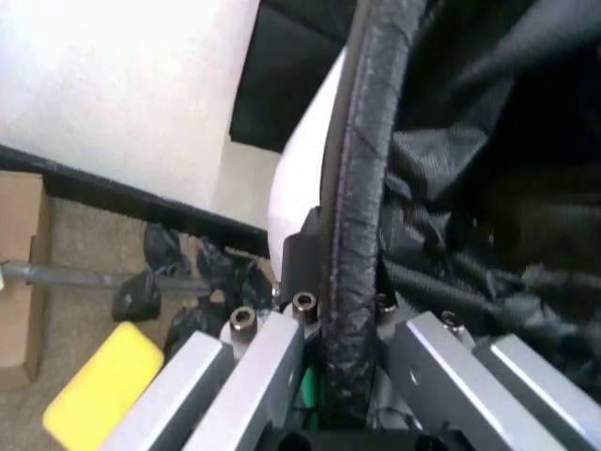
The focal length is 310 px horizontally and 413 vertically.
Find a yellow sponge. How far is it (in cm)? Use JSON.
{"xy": [82, 415], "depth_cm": 33.5}
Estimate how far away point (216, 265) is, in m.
0.509
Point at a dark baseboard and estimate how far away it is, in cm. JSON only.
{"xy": [68, 183], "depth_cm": 43.2}
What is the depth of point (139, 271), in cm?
46.0
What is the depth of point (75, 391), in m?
0.339
